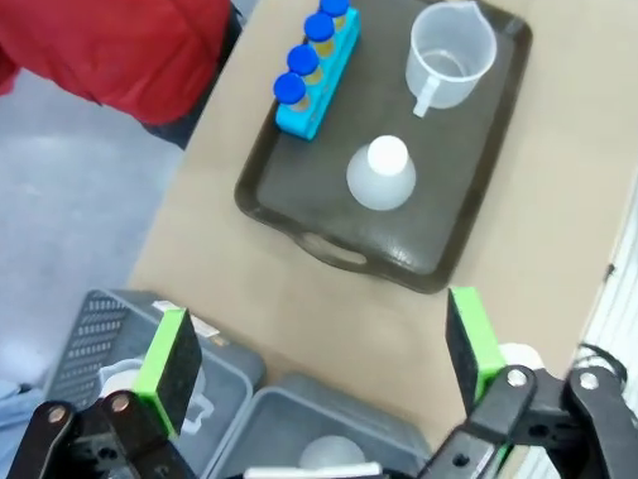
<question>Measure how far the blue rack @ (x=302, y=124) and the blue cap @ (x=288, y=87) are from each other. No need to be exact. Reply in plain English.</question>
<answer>About 66 mm, straight-line.</answer>
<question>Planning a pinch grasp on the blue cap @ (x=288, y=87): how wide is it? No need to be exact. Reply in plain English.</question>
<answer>34 mm wide.</answer>
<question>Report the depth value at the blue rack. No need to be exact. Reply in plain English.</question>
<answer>Roughly 541 mm.</answer>
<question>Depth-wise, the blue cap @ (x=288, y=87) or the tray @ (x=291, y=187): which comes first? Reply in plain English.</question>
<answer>Going with the blue cap.</answer>
